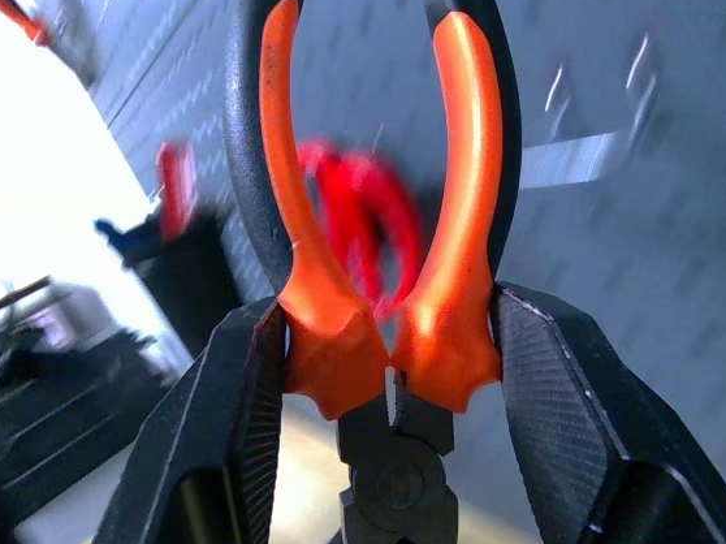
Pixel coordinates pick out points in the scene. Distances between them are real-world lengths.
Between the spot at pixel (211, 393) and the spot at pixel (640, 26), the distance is one hundred sixty-seven millimetres.
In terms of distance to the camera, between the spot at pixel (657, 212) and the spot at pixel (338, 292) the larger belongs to the spot at pixel (657, 212).
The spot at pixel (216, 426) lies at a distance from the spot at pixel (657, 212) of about one hundred eighty-two millimetres.
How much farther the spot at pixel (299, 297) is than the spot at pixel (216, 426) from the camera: twenty-five millimetres.
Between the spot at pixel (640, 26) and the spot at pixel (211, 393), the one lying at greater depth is the spot at pixel (640, 26).
